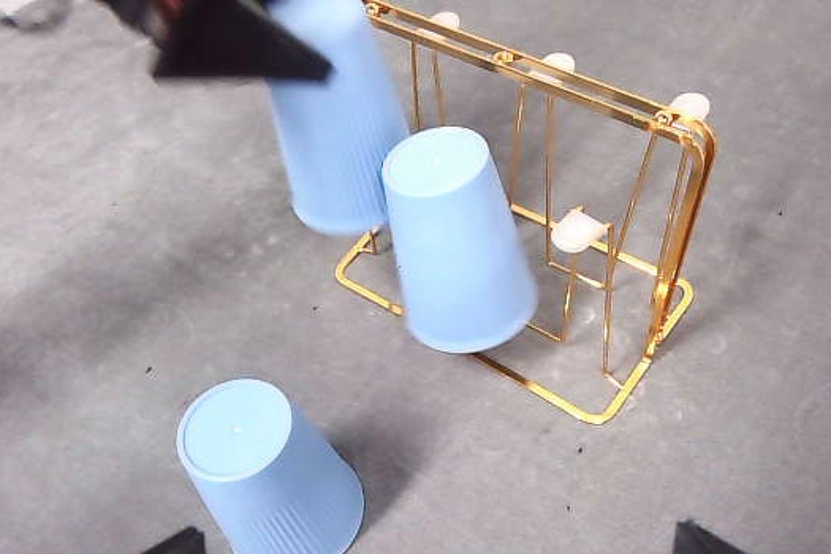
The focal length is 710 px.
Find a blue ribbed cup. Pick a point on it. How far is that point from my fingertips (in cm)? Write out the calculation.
Where the fingertips would meet: pixel (442, 548), depth ≈ 12.3 cm
Blue ribbed cup: pixel (282, 494), depth ≈ 34.8 cm
Forward = object depth - fingertip depth = 34.8 - 12.3 = 22.5 cm
Right of the fingertips ≈ -7.6 cm
Down from the fingertips ≈ 2.7 cm
Straight-line distance = √(forward² + right² + down²) = √(22.5² + (-7.6)² + 2.7²) = 23.9 cm
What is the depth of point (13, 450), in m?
0.48
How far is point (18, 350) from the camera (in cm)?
52.2
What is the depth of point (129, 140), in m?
0.64
